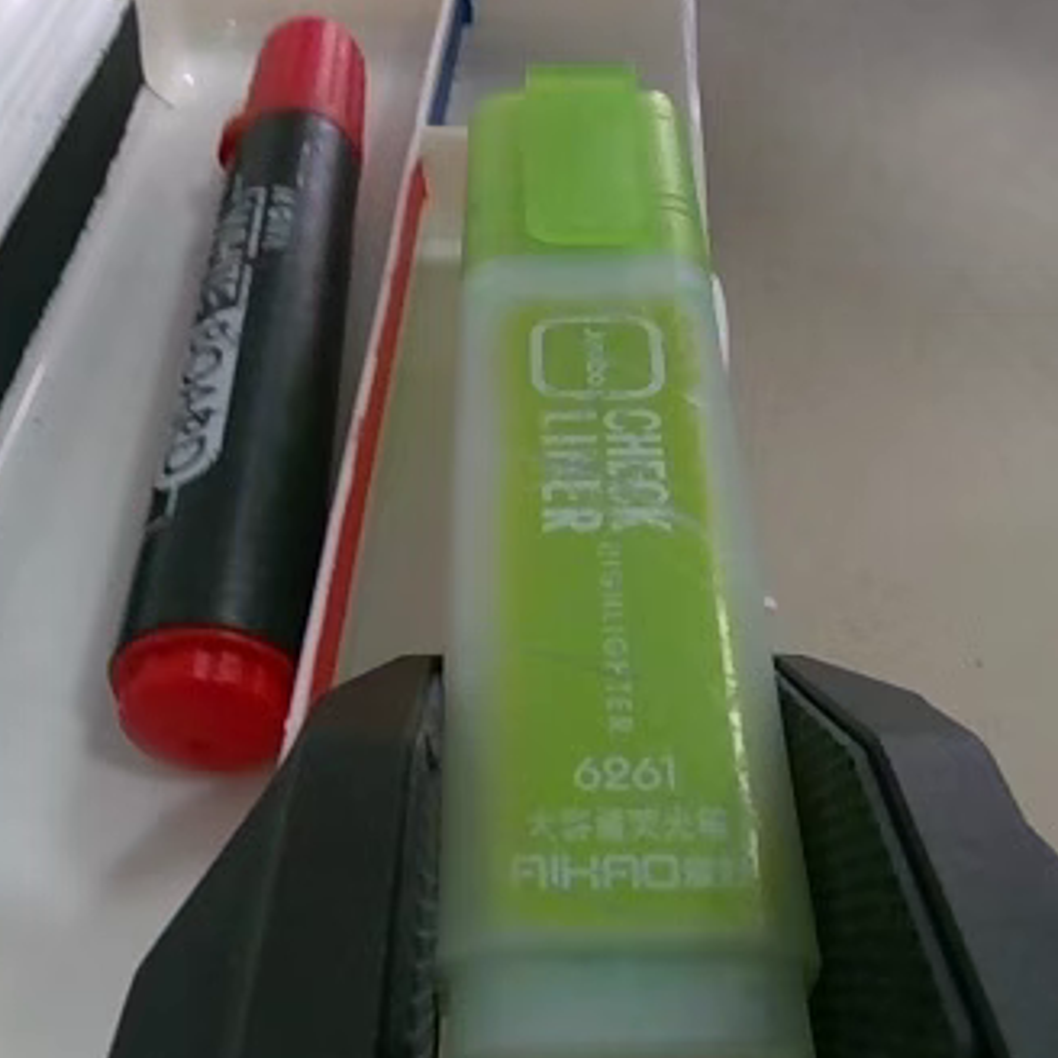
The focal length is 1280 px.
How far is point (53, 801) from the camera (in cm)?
12.7
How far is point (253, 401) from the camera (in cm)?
13.9
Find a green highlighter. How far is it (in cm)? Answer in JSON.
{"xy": [611, 572], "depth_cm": 9.4}
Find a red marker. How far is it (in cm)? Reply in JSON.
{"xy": [237, 443], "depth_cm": 13.5}
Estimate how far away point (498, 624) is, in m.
0.092
